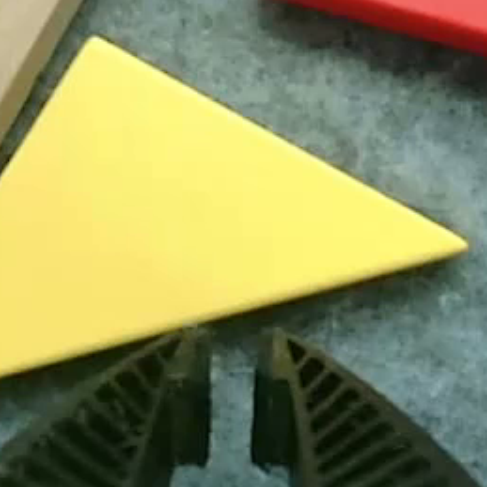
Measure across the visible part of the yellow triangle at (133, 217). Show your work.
Physical size ≈ 4.7 cm
Edges: (86, 41), (164, 332)
Size in the image = √((164 − 86)² + (332 − 41)²) = 301 px
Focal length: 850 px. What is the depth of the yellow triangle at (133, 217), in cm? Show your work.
Depth = focal length × physical size / size in the image = 850 × 4.7 / 301 = 13.3 cm
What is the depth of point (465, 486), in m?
0.092
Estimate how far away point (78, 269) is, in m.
0.128
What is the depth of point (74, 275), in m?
0.128
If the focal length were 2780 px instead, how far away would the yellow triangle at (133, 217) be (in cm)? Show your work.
Depth = focal length × physical size / size in the image = 2780 × 4.7 / 301 = 43.4 cm
